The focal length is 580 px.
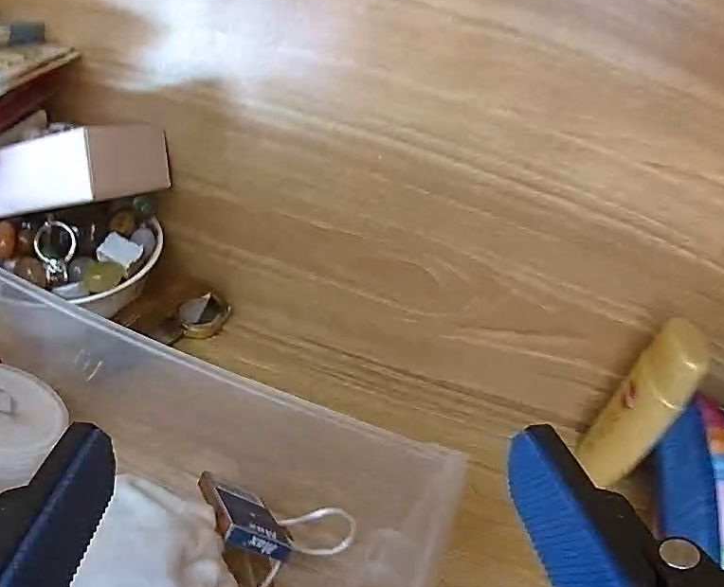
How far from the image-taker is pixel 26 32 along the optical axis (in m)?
0.263

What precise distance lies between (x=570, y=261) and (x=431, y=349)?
0.311 feet

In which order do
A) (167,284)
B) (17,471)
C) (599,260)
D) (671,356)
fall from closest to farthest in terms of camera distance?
(17,471), (671,356), (599,260), (167,284)

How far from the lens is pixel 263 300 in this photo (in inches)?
13.39

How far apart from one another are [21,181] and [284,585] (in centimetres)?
22.2

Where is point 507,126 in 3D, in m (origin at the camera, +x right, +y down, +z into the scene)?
(0.068, -0.077, 0.258)

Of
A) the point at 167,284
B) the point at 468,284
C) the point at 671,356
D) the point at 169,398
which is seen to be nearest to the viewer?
the point at 169,398

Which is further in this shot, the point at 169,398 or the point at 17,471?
the point at 169,398

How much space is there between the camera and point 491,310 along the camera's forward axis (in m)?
0.313

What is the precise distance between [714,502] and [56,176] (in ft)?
1.114

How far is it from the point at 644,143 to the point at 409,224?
0.410 feet

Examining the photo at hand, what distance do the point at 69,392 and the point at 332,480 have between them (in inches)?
5.47

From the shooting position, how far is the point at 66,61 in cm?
27.2

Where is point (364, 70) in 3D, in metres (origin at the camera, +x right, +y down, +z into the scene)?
(0.002, -0.103, 0.259)

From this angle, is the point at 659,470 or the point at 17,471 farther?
the point at 659,470

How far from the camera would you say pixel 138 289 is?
283 millimetres

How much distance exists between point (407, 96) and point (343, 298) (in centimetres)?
12.0

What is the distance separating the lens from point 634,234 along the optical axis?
270 mm

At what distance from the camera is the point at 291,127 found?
0.282m

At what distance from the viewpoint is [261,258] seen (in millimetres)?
326

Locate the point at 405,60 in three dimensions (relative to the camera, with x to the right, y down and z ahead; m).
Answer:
(0.021, -0.106, 0.252)

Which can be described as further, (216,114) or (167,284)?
(167,284)

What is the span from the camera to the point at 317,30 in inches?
9.94
